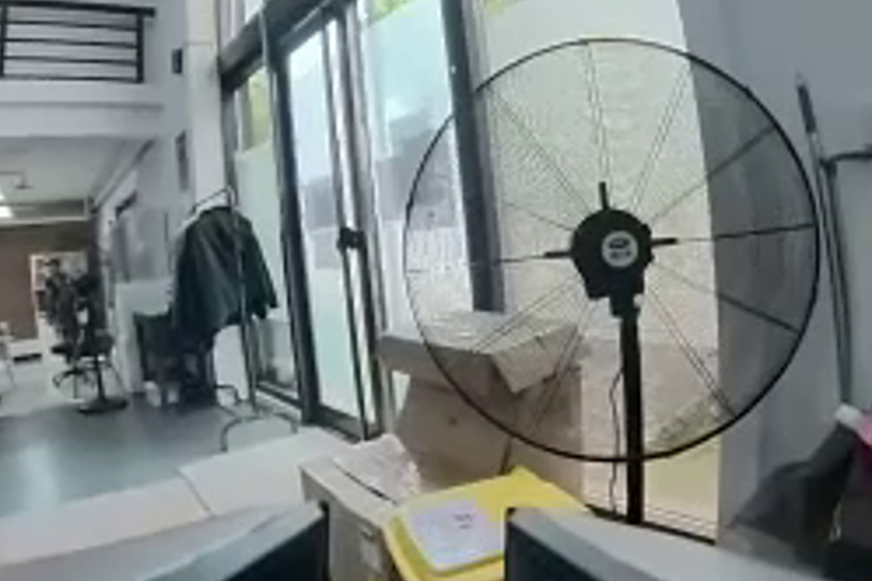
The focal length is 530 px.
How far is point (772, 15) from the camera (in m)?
0.911
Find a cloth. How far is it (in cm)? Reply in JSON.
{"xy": [222, 285], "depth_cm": 312.7}
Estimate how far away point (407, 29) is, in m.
2.281
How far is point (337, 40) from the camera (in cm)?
267.5
